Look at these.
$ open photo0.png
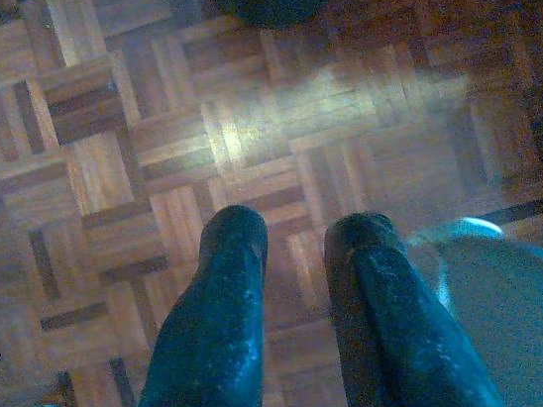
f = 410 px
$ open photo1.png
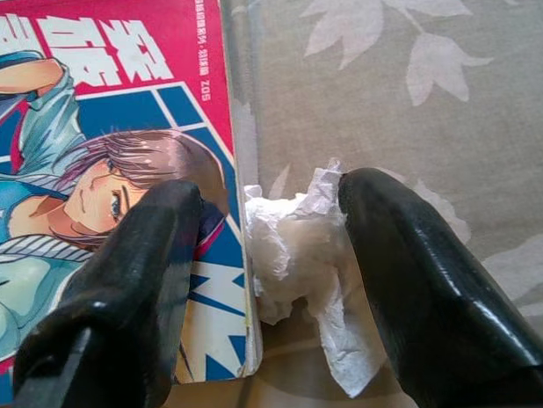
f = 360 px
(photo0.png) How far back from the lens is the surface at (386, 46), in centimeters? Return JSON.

{"value_cm": 66.1}

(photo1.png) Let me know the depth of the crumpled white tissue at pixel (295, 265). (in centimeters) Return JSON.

{"value_cm": 10.5}

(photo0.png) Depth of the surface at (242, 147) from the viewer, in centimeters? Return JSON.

{"value_cm": 68.2}

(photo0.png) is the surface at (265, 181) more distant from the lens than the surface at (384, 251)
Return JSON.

{"value": true}

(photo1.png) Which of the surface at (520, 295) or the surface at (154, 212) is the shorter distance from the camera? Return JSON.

{"value": "surface at (154, 212)"}

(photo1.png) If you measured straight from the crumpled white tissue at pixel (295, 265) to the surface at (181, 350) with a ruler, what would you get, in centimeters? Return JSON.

{"value_cm": 3.9}

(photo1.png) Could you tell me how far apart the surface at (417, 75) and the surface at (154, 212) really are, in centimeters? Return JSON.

{"value_cm": 10.7}

